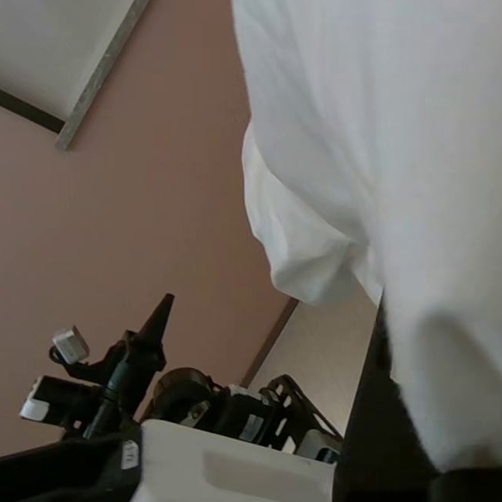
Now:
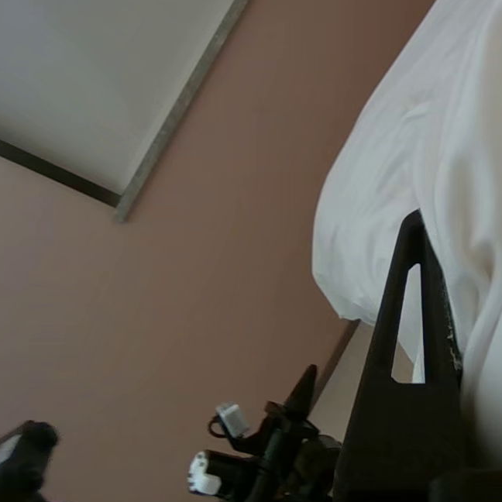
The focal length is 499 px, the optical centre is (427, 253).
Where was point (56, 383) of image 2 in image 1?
[11, 308]
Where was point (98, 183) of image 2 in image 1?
[41, 108]
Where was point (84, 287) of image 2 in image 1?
[32, 213]
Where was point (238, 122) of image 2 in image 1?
[188, 48]
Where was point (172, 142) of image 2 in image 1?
[117, 67]
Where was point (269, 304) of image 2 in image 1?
[226, 240]
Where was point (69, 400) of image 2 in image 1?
[25, 325]
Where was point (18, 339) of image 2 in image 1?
out of view
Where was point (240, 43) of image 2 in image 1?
out of view
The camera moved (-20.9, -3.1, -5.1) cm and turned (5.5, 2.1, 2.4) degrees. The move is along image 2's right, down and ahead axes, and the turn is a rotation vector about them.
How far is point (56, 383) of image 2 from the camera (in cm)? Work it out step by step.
Same point in image 1: (11, 308)
Lens distortion: too large to triangulate
Depth ≈ 154.4 cm
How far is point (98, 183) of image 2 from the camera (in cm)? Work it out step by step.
Same point in image 1: (41, 108)
Lens distortion: small
With the camera's turn undone = (41, 108) rotated by (-5.5, -2.1, -2.4) degrees = (15, 172)
Shift in x = 15 - 98 = -83 px
Pixels from centre = 15 - 427 = -412 px
Depth = (focal length · move right - pixels from centre · move ahead) / shift = (499 · (-20.9) - (-412) · (-5.1)) / (-83) = (-10429.1 - 2101.2) / (-83) = -12530.3 / (-83) = 151.0 cm
